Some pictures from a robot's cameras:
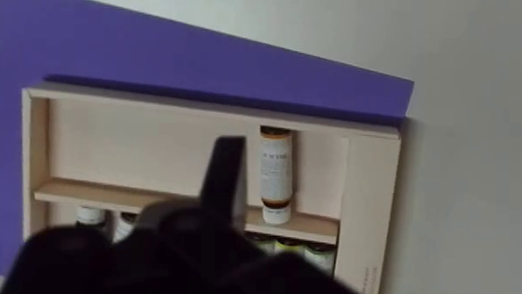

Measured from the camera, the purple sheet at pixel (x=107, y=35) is 49.5 cm away.
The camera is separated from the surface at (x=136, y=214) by 52.8 cm.
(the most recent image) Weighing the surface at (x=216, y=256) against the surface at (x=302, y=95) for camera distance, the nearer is the surface at (x=216, y=256).
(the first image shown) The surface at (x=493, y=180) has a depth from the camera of 49.0 cm.
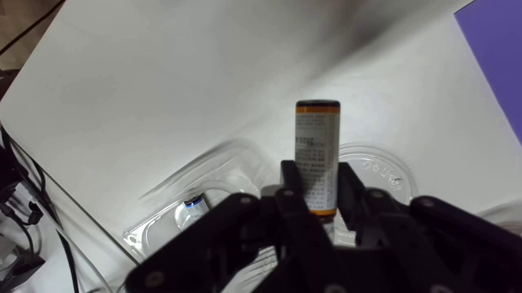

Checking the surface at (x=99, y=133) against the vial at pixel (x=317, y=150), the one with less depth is the vial at pixel (x=317, y=150).
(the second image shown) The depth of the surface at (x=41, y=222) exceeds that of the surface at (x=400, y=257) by 42.5 cm.
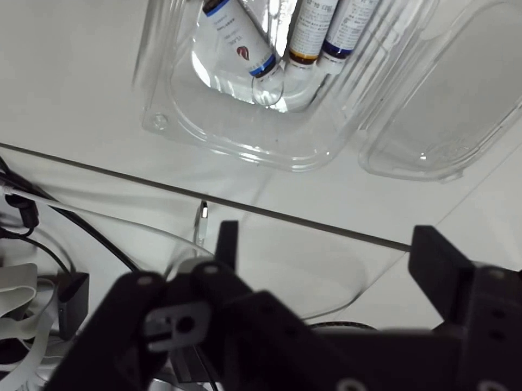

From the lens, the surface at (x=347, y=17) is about 29.7 cm away.
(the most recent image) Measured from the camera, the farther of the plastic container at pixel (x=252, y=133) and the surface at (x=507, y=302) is the plastic container at pixel (x=252, y=133).
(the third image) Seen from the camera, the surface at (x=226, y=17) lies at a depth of 29.3 cm.
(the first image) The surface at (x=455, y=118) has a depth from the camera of 47.8 cm.
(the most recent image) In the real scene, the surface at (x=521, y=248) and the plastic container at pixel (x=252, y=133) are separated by 38.8 cm, point to point.
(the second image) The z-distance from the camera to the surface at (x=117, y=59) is 34.5 cm.
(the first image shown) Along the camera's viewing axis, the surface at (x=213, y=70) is 49.1 cm out.
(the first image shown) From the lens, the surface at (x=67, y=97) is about 49.2 cm away.
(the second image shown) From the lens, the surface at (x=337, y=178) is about 15.7 cm away.
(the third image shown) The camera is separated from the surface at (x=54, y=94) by 35.1 cm.
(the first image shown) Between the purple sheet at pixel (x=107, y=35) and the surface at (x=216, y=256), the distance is 41.5 cm.
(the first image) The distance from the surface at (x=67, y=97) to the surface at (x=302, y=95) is 17.7 cm.
